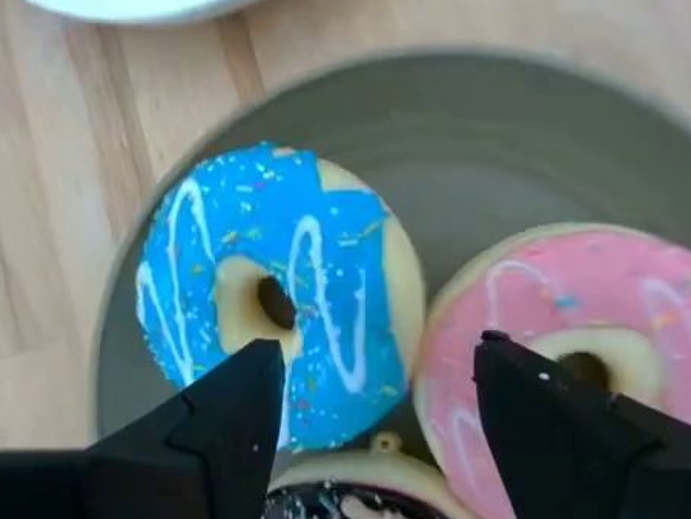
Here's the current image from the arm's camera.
> If the camera photo were rotated 180 degrees, which side of the pink donut at 576,278 would the blue sprinkled donut at 269,214 appear on: right or left?
Right
> Which of the two gets the smaller horizontal pixel coordinate, the blue sprinkled donut at 269,214 or the pink donut at 576,278?
The blue sprinkled donut
